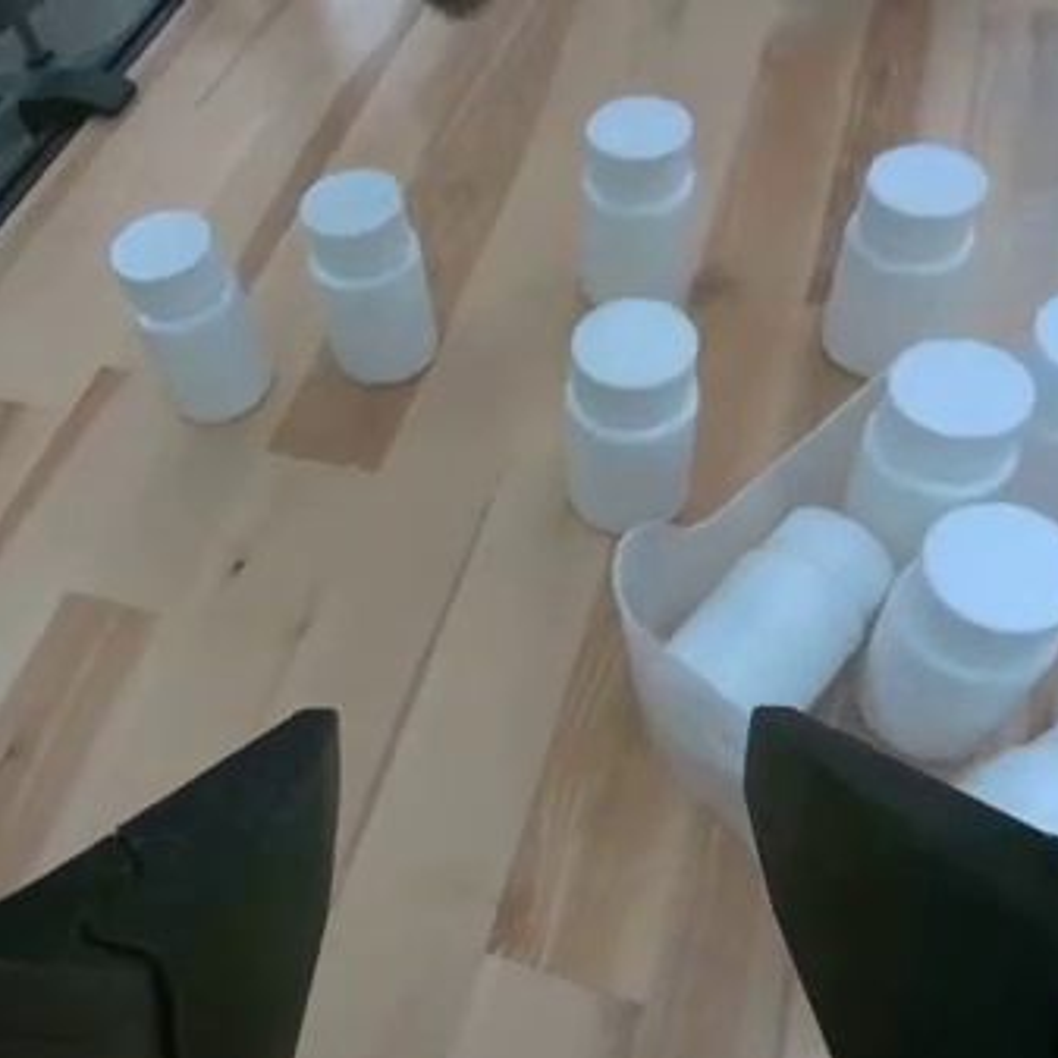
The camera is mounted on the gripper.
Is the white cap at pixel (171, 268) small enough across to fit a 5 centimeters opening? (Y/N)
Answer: Y.
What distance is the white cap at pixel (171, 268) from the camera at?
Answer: About 335 millimeters.
